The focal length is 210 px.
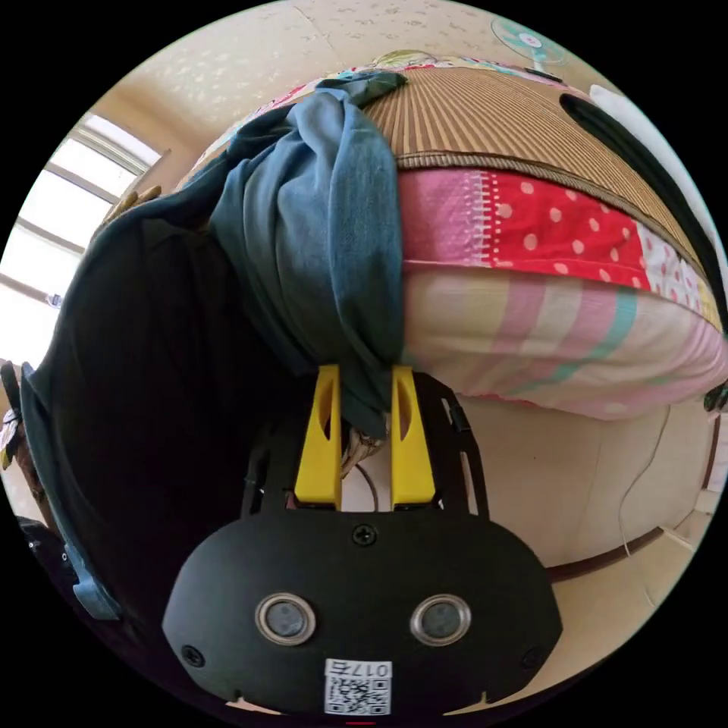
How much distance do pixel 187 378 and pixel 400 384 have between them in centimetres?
12.0

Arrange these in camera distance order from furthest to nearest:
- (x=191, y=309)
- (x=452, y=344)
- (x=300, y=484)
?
(x=452, y=344) > (x=191, y=309) > (x=300, y=484)

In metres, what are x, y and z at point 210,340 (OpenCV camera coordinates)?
(-0.092, -0.018, 0.108)

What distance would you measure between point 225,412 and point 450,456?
0.433 ft

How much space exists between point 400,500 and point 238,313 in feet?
0.472

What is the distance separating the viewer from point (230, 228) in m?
0.115

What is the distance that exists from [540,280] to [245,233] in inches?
6.79

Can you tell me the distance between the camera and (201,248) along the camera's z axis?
4.09 inches

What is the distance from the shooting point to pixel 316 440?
0.076m

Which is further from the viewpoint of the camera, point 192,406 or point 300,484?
point 192,406

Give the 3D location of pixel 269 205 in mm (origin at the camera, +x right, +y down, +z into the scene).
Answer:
(-55, -98, 96)

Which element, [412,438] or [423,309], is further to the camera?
[423,309]

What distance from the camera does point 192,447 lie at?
0.312 feet

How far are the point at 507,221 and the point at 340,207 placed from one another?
80mm

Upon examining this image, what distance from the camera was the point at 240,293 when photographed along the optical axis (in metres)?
0.129

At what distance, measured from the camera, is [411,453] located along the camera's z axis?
72mm

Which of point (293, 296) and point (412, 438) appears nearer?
point (412, 438)

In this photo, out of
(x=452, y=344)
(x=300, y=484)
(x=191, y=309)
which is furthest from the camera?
(x=452, y=344)

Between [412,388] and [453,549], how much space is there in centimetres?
7.0

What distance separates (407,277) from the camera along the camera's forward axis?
4.00 inches

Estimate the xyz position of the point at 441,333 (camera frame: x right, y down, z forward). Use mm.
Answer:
(48, -23, 123)

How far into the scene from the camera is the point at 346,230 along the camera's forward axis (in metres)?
0.087

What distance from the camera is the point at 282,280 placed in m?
0.117
